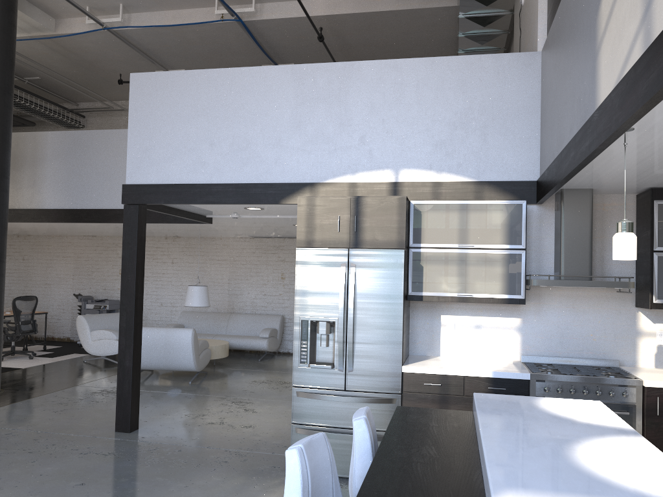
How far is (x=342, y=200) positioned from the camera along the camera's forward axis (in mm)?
4524

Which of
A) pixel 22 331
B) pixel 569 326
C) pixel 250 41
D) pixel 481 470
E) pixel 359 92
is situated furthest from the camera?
pixel 22 331

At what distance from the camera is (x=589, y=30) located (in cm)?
309

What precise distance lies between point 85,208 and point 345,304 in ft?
16.7

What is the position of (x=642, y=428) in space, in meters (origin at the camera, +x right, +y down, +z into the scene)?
(2.17, 1.20, 4.01)

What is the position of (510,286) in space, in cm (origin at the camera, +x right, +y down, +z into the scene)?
(140, 23, 449)

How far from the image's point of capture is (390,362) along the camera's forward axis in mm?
4339

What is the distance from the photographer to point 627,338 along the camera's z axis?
463 cm

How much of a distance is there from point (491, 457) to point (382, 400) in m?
2.45

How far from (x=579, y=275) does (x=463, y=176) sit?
4.08ft

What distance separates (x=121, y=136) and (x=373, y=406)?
18.1 ft

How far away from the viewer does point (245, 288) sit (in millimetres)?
11526

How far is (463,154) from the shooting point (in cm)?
495

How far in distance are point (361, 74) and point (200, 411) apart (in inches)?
157

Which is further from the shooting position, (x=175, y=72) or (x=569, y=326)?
(x=175, y=72)

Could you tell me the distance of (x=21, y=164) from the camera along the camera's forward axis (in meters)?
8.20

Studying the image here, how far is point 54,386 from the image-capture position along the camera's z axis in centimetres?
762

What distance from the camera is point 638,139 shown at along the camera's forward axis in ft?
9.56

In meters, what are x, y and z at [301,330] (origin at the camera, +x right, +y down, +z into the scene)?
(-0.24, 0.57, 4.49)

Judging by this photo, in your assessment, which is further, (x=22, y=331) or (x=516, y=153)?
(x=22, y=331)

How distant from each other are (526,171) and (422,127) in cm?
96

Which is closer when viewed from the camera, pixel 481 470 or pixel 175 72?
pixel 481 470

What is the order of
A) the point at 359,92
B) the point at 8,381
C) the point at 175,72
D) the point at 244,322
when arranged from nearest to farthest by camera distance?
the point at 359,92, the point at 175,72, the point at 8,381, the point at 244,322
